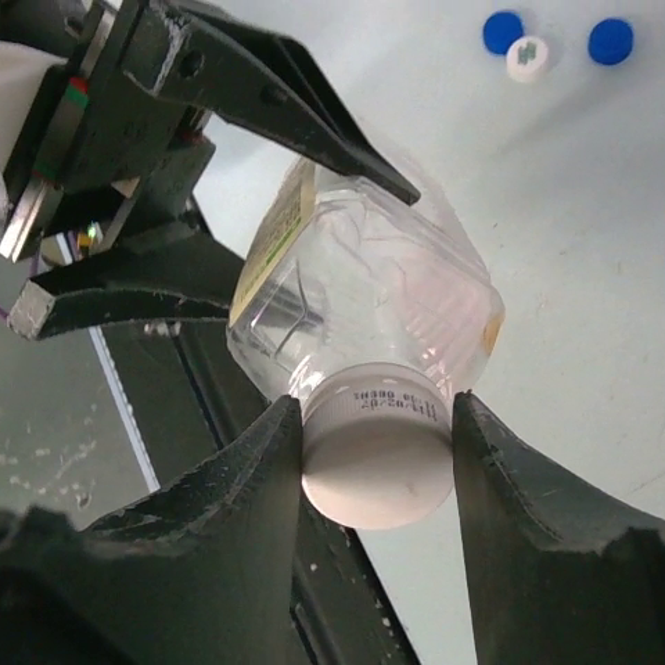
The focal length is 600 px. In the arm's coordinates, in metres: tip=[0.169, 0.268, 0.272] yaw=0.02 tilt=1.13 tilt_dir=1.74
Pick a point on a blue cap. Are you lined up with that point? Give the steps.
Blue cap: at (610, 40)
Spot straight below the gripper: (377, 405)
Offset right in the image ≈ 0.091 m
Offset up in the image ≈ 0.275 m
Image right, in the arm's axes = (cos(yaw), sin(yaw)) = (cos(0.02), sin(0.02)) = (1.000, 0.020)
Image up, in the arm's axes = (-sin(yaw), cos(yaw)) = (-0.020, 1.000)
Move = offset right × image right + offset up × image up = 0.091 × (1.000, 0.020) + 0.275 × (-0.020, 1.000) = (0.085, 0.277) m
Target = tip + move = (0.169, 0.268) + (0.085, 0.277) = (0.254, 0.545) m
Distance to move = √(0.085² + 0.277²) = 0.290 m
Lined up (within 0.02 m)? 0.290 ≥ 0.02, so no
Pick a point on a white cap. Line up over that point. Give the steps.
White cap: at (377, 432)
Spot straight below the gripper: (377, 405)
Offset right in the image ≈ 0.003 m
Offset up in the image ≈ -0.007 m
Image right, in the arm's axes = (cos(yaw), sin(yaw)) = (cos(0.02), sin(0.02)) = (1.000, 0.020)
Image up, in the arm's axes = (-sin(yaw), cos(yaw)) = (-0.020, 1.000)
Move = offset right × image right + offset up × image up = 0.003 × (1.000, 0.020) + (-0.007) × (-0.020, 1.000) = (0.003, -0.007) m
Target = tip + move = (0.169, 0.268) + (0.003, -0.007) = (0.172, 0.261) m
Distance to move = √(0.003² + (-0.007)²) = 0.008 m
Lined up already (within 0.02 m)? 0.008 < 0.02, so yes
